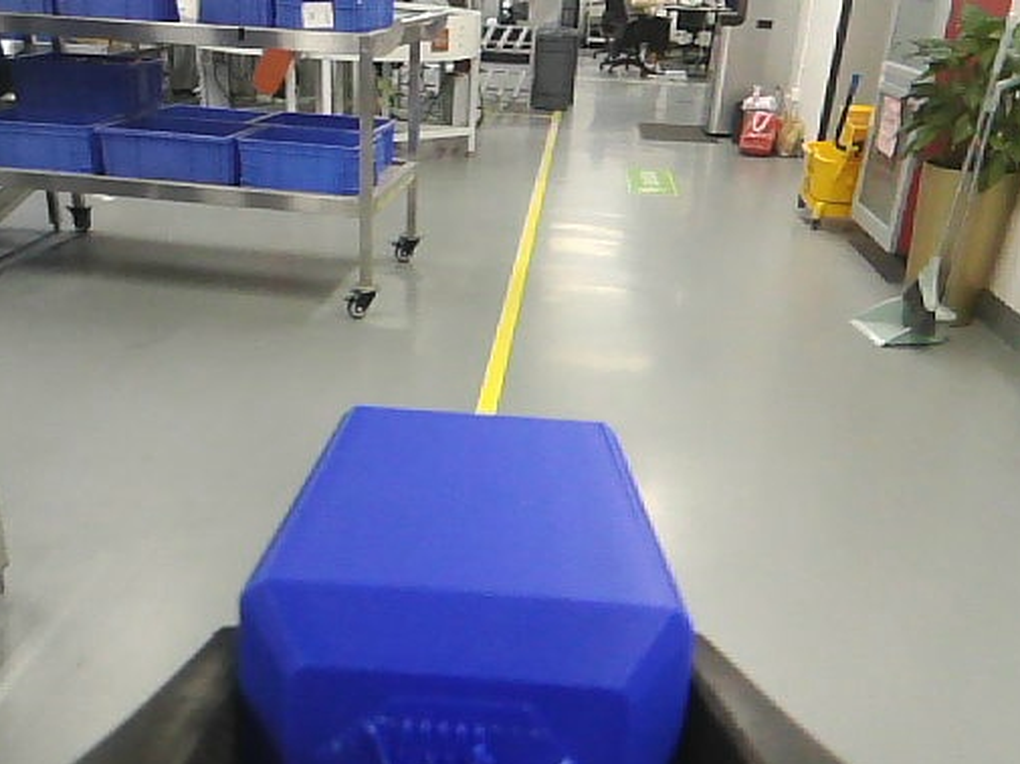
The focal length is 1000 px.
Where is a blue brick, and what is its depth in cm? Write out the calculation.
Position in the image: (461, 548)
Endpoints: (239, 688), (689, 688)
Size in pixels = 689 - 239 = 450 px
Real size ≈ 4.5 cm
Distance from the camera = focal length * real size / size in pixels = 1000 * 4.5 / 450 = 10.0 cm
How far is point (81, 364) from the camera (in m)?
2.847
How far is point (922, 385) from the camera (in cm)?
301.5
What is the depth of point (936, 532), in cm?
223.5
